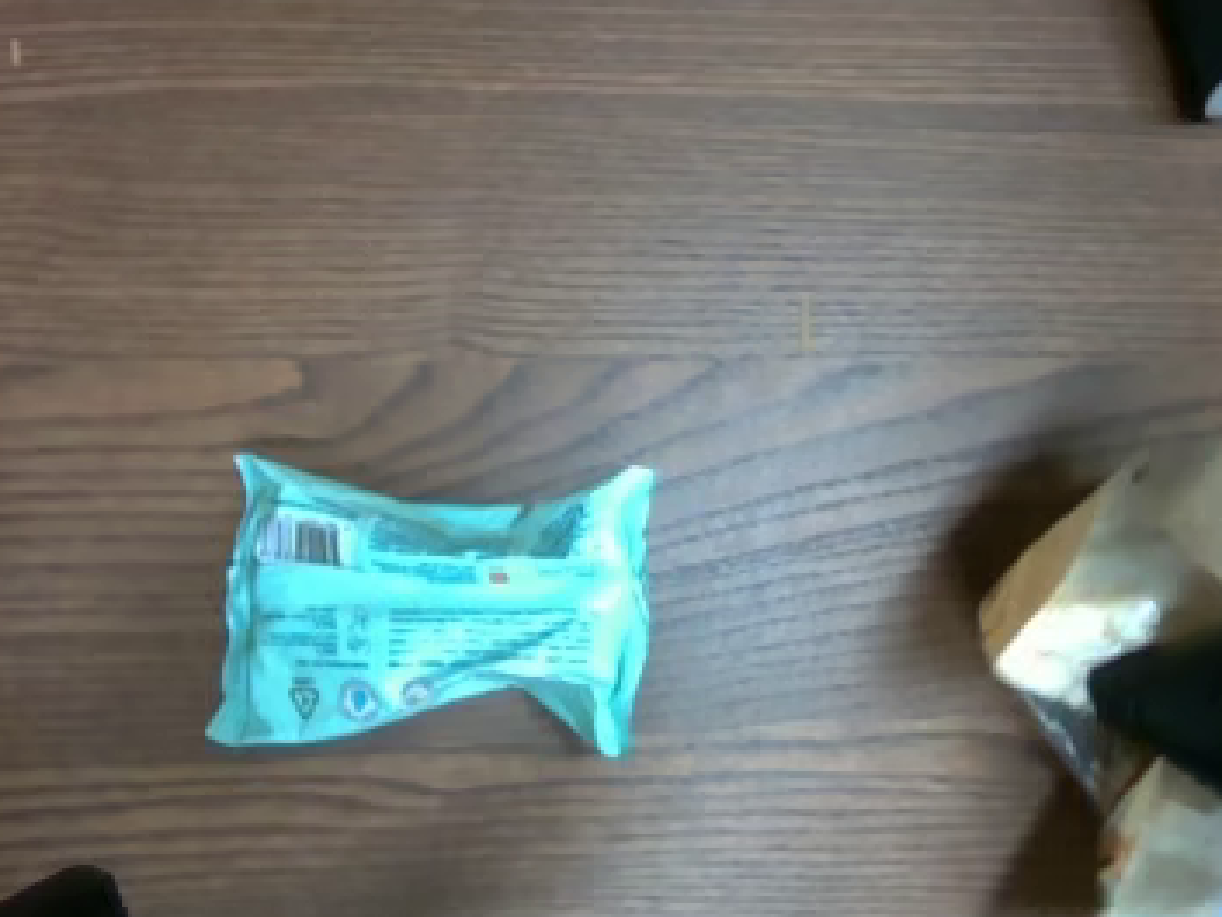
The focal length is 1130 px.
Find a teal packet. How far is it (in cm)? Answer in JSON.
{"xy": [407, 606], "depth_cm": 31.9}
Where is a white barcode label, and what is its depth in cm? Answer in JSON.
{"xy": [300, 536], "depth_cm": 32.1}
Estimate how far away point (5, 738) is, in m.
0.329
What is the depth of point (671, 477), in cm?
36.6
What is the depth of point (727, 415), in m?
0.370
